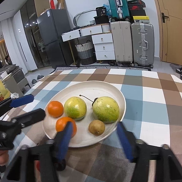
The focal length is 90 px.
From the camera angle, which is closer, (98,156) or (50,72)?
(98,156)

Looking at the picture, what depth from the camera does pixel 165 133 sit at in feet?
0.412

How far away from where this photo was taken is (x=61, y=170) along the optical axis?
11.3cm

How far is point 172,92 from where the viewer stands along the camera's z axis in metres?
0.205

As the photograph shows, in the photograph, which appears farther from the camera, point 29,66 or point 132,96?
point 29,66

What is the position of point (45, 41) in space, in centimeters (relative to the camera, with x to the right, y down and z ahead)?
(-107.6, -120.1, 182.3)

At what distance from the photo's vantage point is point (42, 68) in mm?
2641

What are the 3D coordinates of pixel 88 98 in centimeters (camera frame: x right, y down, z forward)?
(-0.7, 2.0, 25.5)

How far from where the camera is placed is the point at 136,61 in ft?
4.441

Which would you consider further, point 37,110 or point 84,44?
point 84,44

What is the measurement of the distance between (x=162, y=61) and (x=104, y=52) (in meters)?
1.225

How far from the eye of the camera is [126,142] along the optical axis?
7.5 cm

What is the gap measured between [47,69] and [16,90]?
1.536 metres

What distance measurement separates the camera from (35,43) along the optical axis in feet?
6.824

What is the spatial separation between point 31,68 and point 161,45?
379.6 cm

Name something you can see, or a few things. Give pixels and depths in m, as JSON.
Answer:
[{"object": "small brown kiwi", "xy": [97, 127], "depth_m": 0.150}]

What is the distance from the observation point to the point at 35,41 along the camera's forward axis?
2044 mm

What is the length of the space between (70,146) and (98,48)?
163.9 centimetres
